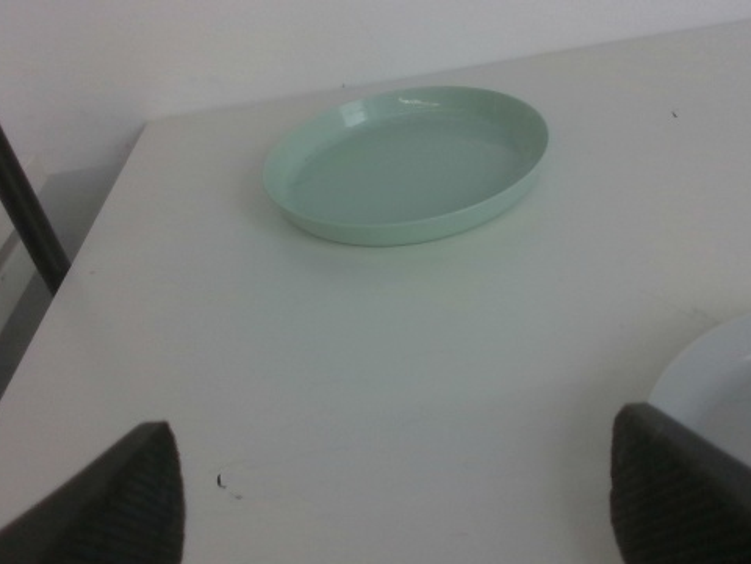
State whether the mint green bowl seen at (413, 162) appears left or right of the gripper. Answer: Right, as far as I can tell.
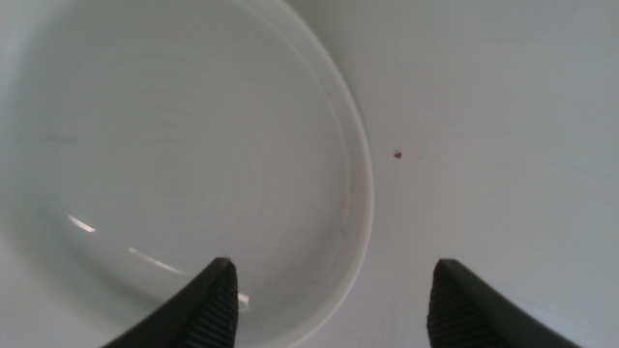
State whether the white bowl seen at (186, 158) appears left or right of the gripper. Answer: Left, as far as I can tell.
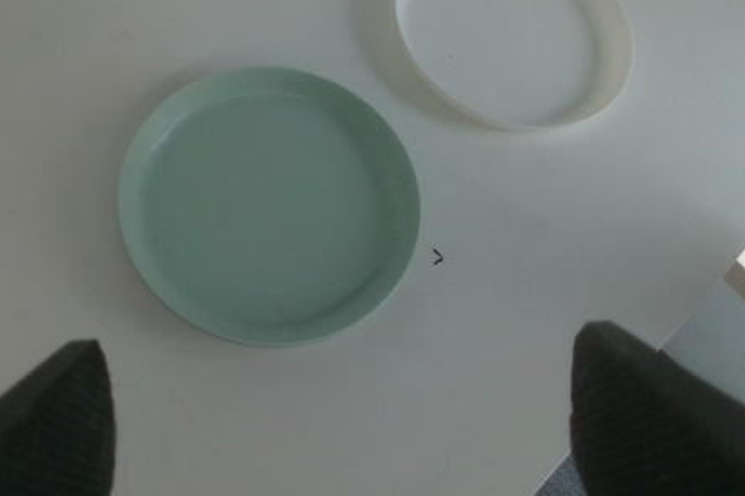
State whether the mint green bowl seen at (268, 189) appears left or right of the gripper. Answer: Left, as far as I can tell.
